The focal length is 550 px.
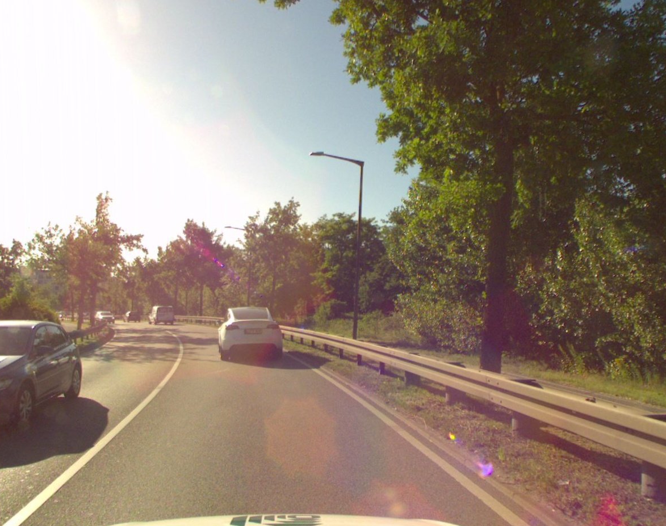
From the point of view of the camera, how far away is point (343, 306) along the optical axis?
5015cm

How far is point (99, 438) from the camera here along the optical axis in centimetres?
614

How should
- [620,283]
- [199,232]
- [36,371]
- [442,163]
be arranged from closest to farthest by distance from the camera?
[36,371], [442,163], [620,283], [199,232]

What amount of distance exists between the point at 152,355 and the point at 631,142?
15.3m

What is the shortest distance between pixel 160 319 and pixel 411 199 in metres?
37.0

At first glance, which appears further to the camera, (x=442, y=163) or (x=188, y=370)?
(x=188, y=370)

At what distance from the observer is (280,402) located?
29.0ft

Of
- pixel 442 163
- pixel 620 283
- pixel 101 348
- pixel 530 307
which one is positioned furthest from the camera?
pixel 101 348

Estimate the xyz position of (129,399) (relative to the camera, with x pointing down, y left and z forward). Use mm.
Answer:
(2333, 3568, 9031)

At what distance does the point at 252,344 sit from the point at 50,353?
7.88 meters

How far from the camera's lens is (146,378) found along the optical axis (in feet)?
39.5

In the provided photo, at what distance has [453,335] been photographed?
19113 millimetres

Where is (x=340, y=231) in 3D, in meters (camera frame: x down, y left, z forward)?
(-3.09, -0.40, 57.25)

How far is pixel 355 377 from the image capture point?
11.2 meters

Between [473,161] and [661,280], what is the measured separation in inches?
355

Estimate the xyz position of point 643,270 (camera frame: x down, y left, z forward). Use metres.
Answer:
(0.23, -6.70, 13.07)

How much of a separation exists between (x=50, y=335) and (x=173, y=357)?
30.3ft

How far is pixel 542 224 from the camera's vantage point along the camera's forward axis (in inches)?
746

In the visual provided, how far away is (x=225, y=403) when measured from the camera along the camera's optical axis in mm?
8506

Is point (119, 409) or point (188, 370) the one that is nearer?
point (119, 409)

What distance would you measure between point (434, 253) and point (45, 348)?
14732 millimetres

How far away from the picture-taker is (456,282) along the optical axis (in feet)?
62.5

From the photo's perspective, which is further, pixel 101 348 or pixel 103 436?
pixel 101 348
